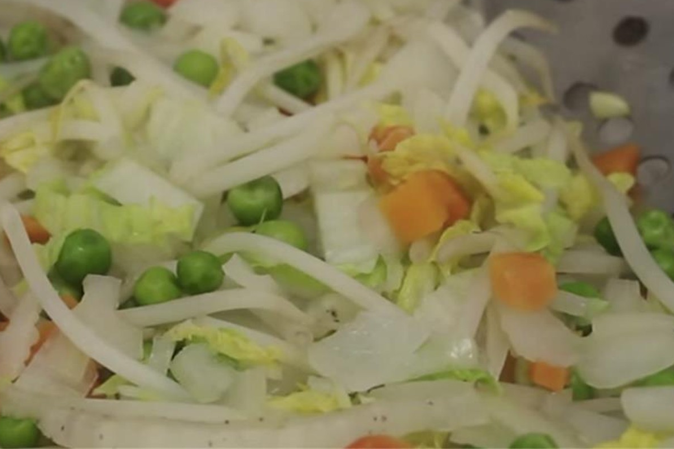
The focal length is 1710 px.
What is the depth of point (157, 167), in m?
0.274
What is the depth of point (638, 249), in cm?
26.5
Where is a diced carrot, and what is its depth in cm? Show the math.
Position in the image: (522, 280)
Edge pixels: (489, 264), (555, 294)
Apparent span = sqrt((555 - 489)^2 + (294 - 264)^2) = 72 px
True span: about 1.1 cm
Depth = focal length * true span / apparent span = 1710 * 1.1 / 72 = 26.1 cm
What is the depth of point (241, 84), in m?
0.281
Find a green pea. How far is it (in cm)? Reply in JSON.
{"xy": [256, 200], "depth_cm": 26.6}
